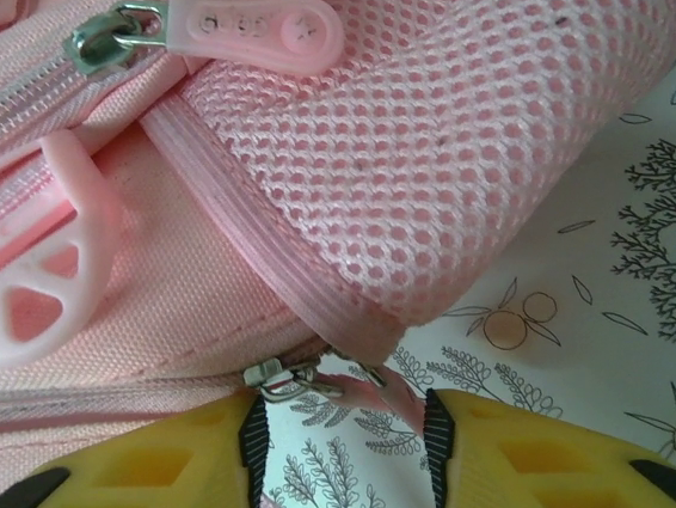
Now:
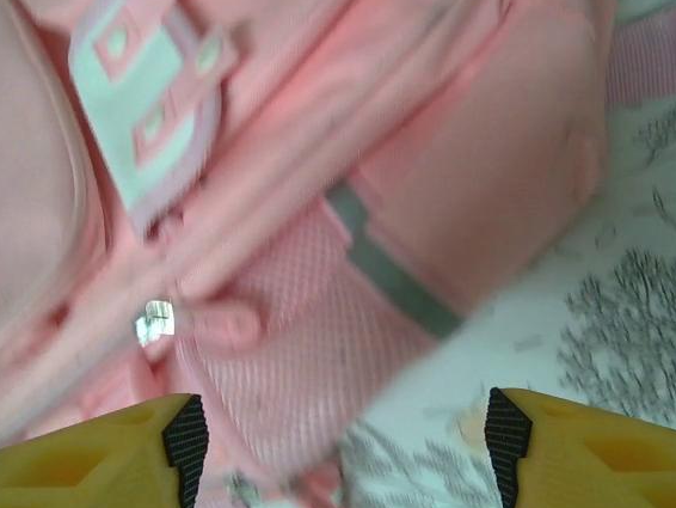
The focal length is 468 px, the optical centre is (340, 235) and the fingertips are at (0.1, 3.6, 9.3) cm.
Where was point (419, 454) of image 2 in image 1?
[433, 362]
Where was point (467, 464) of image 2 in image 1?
[490, 372]
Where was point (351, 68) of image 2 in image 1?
out of view
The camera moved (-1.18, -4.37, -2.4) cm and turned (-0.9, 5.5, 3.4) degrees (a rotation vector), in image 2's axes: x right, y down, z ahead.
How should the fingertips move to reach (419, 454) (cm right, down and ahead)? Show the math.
Match in image 1: (433, 362)
Lens distortion: small
Without the rotation = (433, 362) rotated by (0.9, -5.5, -3.4) degrees = (394, 348)
Disparity in y = 348 − 454 = -106 px
Pixels from centre = 348 − 235 = 113 px
Depth = (focal length × move down − pixels from centre × move ahead) / disparity = (468 × (-4.37) − 113 × (-2.4)) / (-106) = (-2045.16 − (-271.2)) / (-106) = -1773.96 / (-106) = 16.7 cm
Right of the camera ≈ 2.9 cm
Down from the camera ≈ 8.0 cm
Offset = (right, down, depth) − fingertips = (2.9, 8.0, 16.7) − (0.1, 3.6, 9.3) = (2.8, 4.4, 7.4) cm
Between the fingers? no
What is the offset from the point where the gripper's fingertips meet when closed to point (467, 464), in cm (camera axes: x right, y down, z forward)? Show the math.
Match in image 1: (490, 372)
Lens distortion: small
Without the rotation = (490, 372) rotated by (0.9, -5.5, -3.4) degrees = (449, 353)
Disparity in y = 353 − 464 = -111 px
Pixels from centre = 353 − 235 = 118 px
Depth = (focal length × move down − pixels from centre × move ahead) / disparity = (468 × (-4.37) − 118 × (-2.4)) / (-111) = (-2045.16 − (-283.2)) / (-111) = -1761.96 / (-111) = 15.9 cm
Right of the camera = (x − centre x) × depth / focal length = (467 − 340) × 15.9 / 468 = 4.3 cm
Down from the camera = (y − centre y) × depth / focal length = (464 − 235) × 15.9 / 468 = 7.8 cm
Offset = (right, down, depth) − fingertips = (4.3, 7.8, 15.9) − (0.1, 3.6, 9.3) = (4.2, 4.2, 6.6) cm
Between the fingers? no
